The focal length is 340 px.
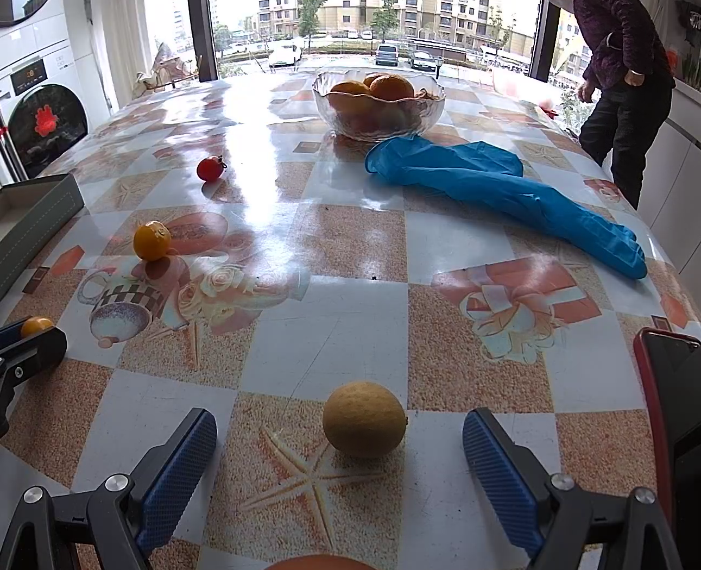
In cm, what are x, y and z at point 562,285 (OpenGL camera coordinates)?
(12.4, 0.3, -16.6)

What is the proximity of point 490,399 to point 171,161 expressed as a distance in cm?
31.5

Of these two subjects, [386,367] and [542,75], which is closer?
[386,367]

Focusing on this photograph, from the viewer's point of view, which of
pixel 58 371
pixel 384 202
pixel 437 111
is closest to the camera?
pixel 58 371

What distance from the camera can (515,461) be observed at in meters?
0.07

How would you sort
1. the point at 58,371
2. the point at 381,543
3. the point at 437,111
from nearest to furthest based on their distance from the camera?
the point at 381,543 → the point at 58,371 → the point at 437,111

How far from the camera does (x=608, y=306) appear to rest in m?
0.16

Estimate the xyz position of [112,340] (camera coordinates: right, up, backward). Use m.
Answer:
(-0.119, -0.024, -0.134)

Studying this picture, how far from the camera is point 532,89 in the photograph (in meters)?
1.11

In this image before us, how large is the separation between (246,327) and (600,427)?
16.7 centimetres

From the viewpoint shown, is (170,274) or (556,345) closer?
(556,345)

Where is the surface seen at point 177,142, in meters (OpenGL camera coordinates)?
(-0.184, 0.161, -0.304)

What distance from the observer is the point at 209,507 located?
3.46 inches

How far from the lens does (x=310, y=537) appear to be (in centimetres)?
8.4

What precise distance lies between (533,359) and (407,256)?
0.272 feet

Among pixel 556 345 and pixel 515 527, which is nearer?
pixel 515 527

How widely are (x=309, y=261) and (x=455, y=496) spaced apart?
0.13 m

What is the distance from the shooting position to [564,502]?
54 mm

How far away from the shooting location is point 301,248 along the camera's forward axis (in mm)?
178

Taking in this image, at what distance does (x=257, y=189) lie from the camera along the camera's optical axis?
8.72 inches

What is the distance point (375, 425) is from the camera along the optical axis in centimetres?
9.5

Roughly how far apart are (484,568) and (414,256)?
148 mm

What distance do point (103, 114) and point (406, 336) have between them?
2108 millimetres
